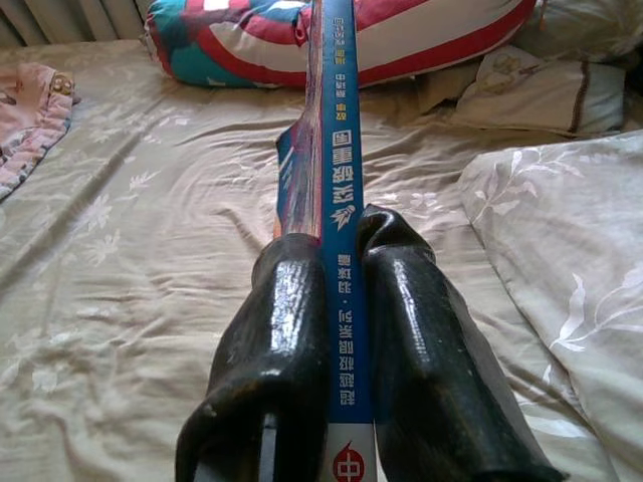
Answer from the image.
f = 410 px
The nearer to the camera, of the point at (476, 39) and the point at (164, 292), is the point at (164, 292).
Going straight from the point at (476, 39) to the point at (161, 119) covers 67.9 cm.
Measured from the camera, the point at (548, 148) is 53.9 cm away.
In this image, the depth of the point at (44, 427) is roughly 41.5 cm.
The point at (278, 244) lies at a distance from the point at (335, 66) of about 6.2 cm.
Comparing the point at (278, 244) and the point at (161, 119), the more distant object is the point at (161, 119).
